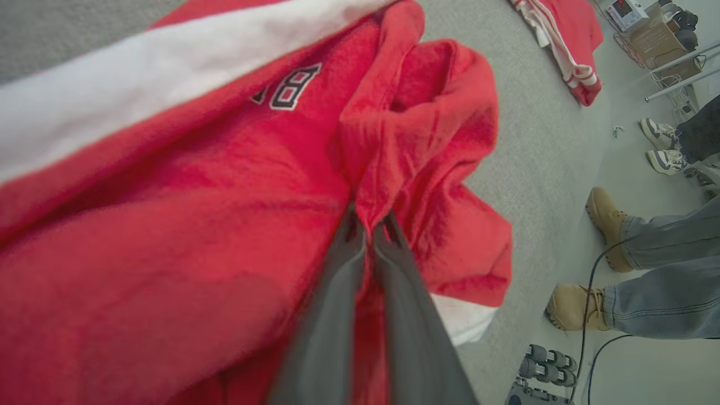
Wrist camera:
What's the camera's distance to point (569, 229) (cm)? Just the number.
22.6

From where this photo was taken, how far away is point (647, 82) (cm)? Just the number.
193.9

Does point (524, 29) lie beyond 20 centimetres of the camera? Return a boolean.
true

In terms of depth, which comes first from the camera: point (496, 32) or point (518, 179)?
point (518, 179)

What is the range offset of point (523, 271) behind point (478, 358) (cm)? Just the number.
3.5

